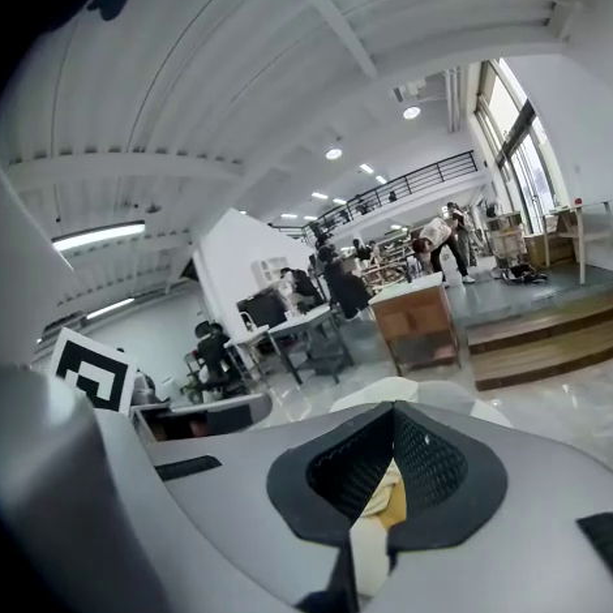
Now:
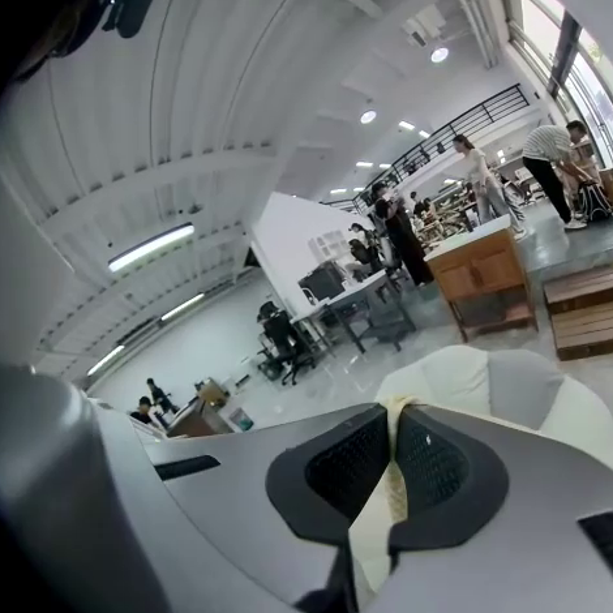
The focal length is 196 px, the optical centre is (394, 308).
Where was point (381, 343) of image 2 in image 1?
[319, 375]
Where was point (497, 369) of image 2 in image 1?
[426, 396]
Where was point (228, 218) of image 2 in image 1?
[179, 224]
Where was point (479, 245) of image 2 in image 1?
[415, 296]
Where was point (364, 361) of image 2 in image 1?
[300, 393]
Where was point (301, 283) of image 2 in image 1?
[240, 306]
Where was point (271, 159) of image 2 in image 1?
[239, 177]
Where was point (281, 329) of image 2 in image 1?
[214, 352]
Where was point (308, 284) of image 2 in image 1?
[247, 309]
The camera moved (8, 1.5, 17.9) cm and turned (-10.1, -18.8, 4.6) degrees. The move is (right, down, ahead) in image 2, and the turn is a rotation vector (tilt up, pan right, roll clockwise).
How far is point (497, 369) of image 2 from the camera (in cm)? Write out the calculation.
In image 1: (426, 396)
Lens distortion: too large to triangulate
Depth ≈ 60.7 cm
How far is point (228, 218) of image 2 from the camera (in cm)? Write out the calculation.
In image 1: (179, 224)
Lens distortion: too large to triangulate
Depth ≈ 251.3 cm
